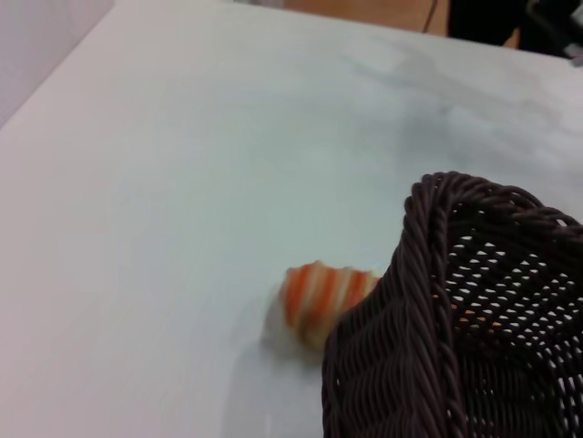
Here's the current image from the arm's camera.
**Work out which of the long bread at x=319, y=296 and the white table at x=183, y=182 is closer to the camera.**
It looks like the long bread is nearer.

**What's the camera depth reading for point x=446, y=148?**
Close to 24.3 inches.

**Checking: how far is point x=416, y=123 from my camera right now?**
Somewhere near 25.3 inches.

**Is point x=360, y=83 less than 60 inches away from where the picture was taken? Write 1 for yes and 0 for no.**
1

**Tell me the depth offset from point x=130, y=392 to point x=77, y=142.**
7.0 inches, approximately.

